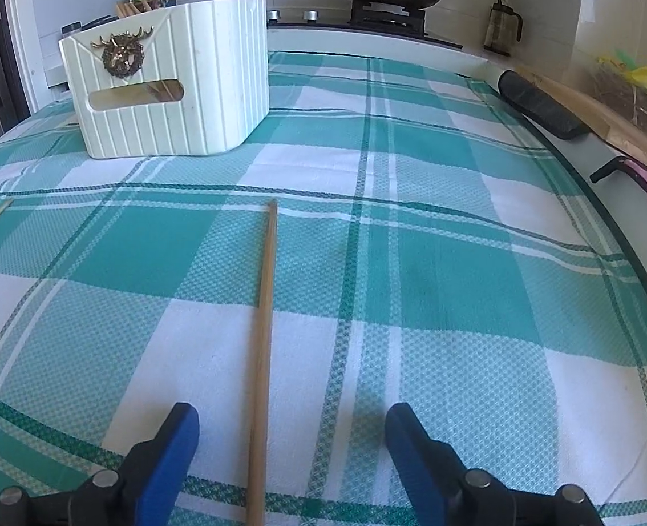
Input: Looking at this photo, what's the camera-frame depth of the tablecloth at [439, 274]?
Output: The tablecloth at [439, 274] appears at a camera distance of 17.1 centimeters.
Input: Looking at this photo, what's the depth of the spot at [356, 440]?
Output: The spot at [356, 440] appears at a camera distance of 10.9 centimeters.
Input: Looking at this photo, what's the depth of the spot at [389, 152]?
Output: The spot at [389, 152] appears at a camera distance of 27.3 centimeters.
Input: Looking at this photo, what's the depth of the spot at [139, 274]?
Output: The spot at [139, 274] appears at a camera distance of 15.9 centimeters.
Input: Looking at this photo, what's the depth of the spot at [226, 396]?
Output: The spot at [226, 396] appears at a camera distance of 11.8 centimeters.
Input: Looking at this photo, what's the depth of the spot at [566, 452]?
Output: The spot at [566, 452] appears at a camera distance of 10.3 centimeters.
